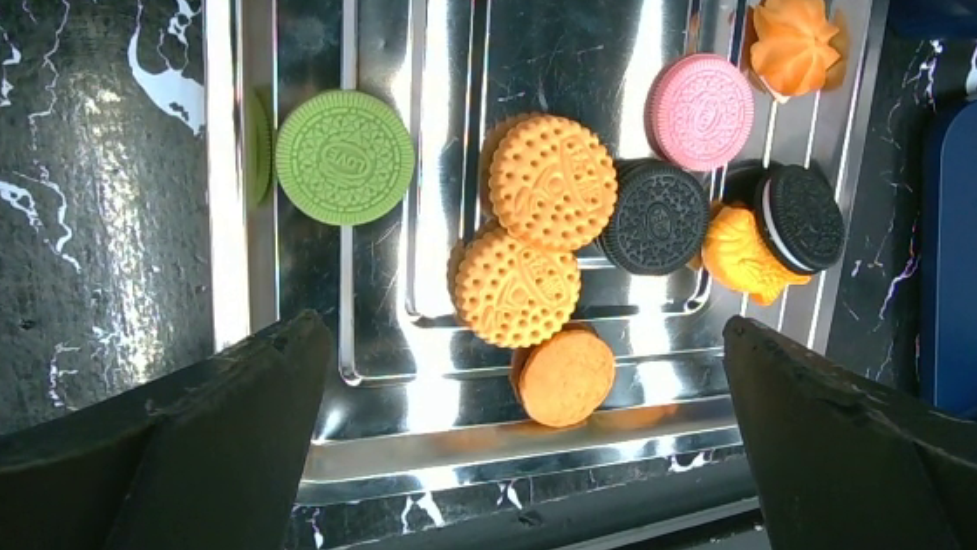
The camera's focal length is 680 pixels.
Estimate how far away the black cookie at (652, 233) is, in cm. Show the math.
Actual size ≈ 4.3 cm
Edges: (642, 274), (671, 166)
Apparent size = √((671 − 642)² + (274 − 166)²) = 112 px
Depth = focal length × actual size / apparent size = 680 × 4.3 / 112 = 26.1 cm
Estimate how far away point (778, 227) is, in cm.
26.7
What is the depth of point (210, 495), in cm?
9.3
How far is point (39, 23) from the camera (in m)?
0.19
